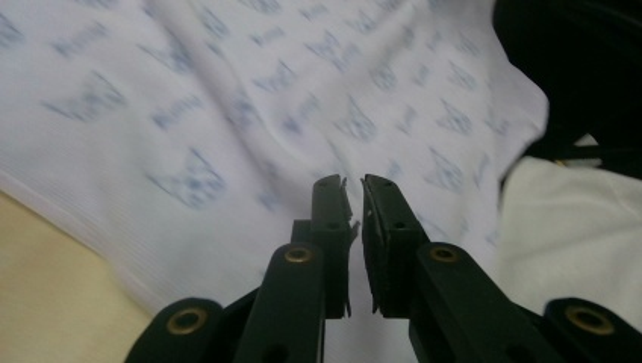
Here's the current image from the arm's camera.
Tell me: the surface at (x=629, y=195) or the surface at (x=303, y=126), which is nearer the camera? Format: JSON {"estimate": "surface at (x=303, y=126)"}
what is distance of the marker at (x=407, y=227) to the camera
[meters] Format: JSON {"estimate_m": null}
Estimate depth: the cloth at (x=227, y=97). [meters] Format: JSON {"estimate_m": 0.176}
Give the depth of the surface at (x=64, y=250) relative to the camera. [meters] Format: JSON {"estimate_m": 0.123}
